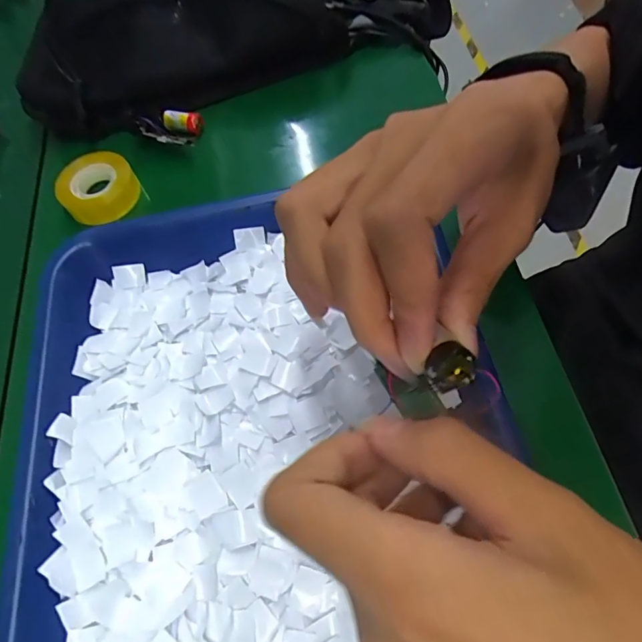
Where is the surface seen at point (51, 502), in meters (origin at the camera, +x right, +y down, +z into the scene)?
(-0.135, 0.091, 0.229)

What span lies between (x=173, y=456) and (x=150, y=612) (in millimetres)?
73

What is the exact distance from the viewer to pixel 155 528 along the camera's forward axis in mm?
225

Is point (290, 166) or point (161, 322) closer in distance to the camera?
point (161, 322)

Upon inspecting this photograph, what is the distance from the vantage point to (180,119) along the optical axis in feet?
1.230

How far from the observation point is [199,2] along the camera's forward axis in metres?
0.361

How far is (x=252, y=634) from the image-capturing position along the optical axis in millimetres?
212

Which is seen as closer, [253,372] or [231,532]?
[231,532]

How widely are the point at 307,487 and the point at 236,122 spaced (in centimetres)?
38.6

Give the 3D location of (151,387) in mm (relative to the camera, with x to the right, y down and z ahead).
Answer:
(-96, 38, 257)

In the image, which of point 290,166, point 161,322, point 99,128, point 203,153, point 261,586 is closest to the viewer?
point 261,586

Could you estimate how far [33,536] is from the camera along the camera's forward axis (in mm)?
219

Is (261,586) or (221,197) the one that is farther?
(221,197)

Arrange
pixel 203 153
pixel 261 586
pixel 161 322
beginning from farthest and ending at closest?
pixel 203 153 > pixel 161 322 > pixel 261 586

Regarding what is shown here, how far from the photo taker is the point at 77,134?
15.14 inches

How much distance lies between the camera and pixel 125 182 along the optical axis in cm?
35.2

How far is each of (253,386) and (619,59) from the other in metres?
0.308

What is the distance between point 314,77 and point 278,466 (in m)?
0.353

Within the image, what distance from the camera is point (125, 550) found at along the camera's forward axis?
222mm

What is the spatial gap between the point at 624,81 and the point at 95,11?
0.398 meters

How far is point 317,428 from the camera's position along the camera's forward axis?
0.780 ft

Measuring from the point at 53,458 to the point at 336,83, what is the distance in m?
0.391

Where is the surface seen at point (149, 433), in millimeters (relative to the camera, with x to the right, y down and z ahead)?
(-91, 60, 241)
